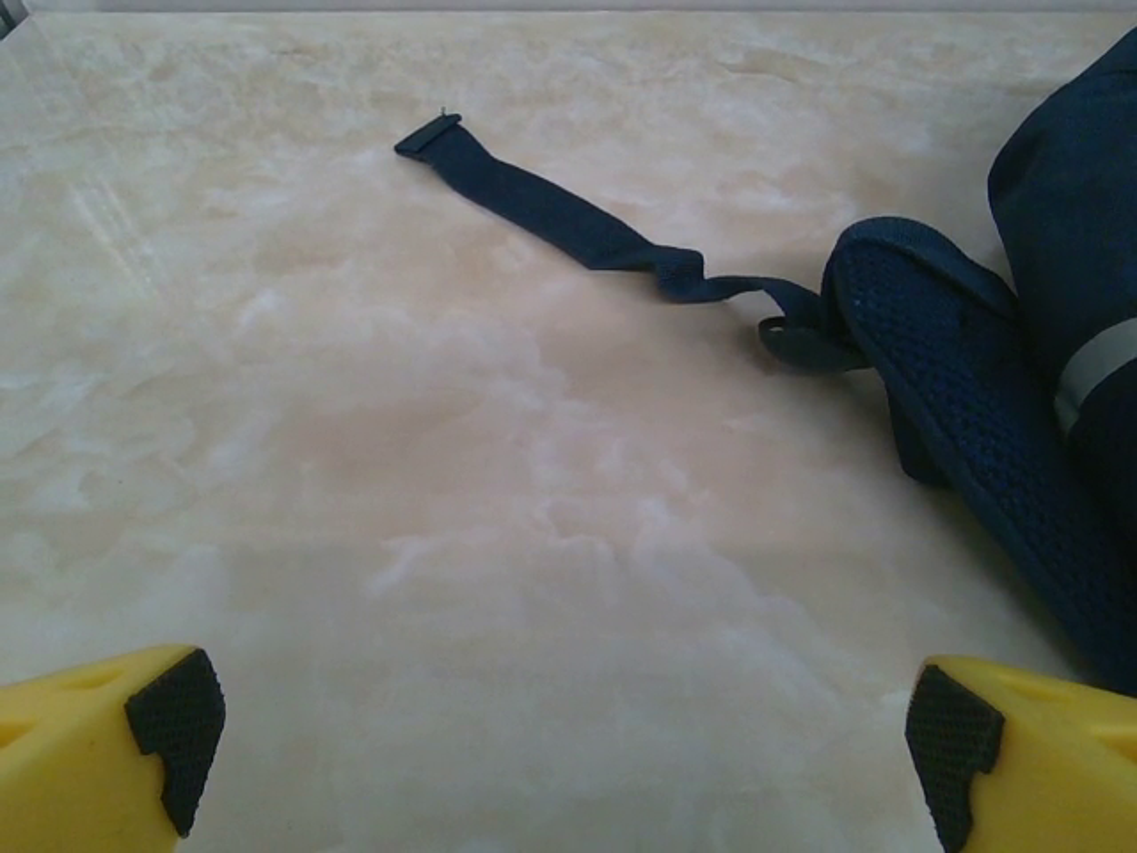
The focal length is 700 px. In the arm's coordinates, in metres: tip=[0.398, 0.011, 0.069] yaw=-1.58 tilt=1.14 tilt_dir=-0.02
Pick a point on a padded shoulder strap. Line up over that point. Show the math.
Padded shoulder strap: pixel (967, 400)
Spot straight below the gripper: (554, 787)
Gap right in the picture ≈ 0.089 m
Gap up in the picture ≈ 0.070 m
Picture right, in the arm's axes = (cos(yaw), sin(yaw)) = (cos(-1.58), sin(-1.58)) = (-0.009, -1.000)
Picture up, in the arm's axes = (-sin(yaw), cos(yaw)) = (1.000, -0.009)
Move = gap right × picture right + gap up × picture up = 0.089 × (-0.009, -1.000) + 0.070 × (1.000, -0.009) = (0.069, -0.090) m
New position = tip + move = (0.398, 0.011) + (0.069, -0.090) = (0.467, -0.079) m
Distance to move = √(0.069² + (-0.090)²) = 0.113 m
Already lined up (within 0.02 m)? 0.113 ≥ 0.02, so no
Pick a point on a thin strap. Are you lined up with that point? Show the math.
Thin strap: pixel (569, 228)
Spot straight below the gripper: (554, 787)
Gap right in the picture ≈ 0.003 m
Gap up in the picture ≈ 0.174 m
Picture right, in the arm's axes = (cos(yaw), sin(yaw)) = (cos(-1.58), sin(-1.58)) = (-0.009, -1.000)
Picture up, in the arm's axes = (-sin(yaw), cos(yaw)) = (1.000, -0.009)
Move = gap right × picture right + gap up × picture up = 0.003 × (-0.009, -1.000) + 0.174 × (1.000, -0.009) = (0.174, -0.005) m
New position = tip + move = (0.398, 0.011) + (0.174, -0.005) = (0.572, 0.006) m
Distance to move = √(0.174² + (-0.005)²) = 0.174 m
Lined up (within 0.02 m)? 0.174 ≥ 0.02, so no
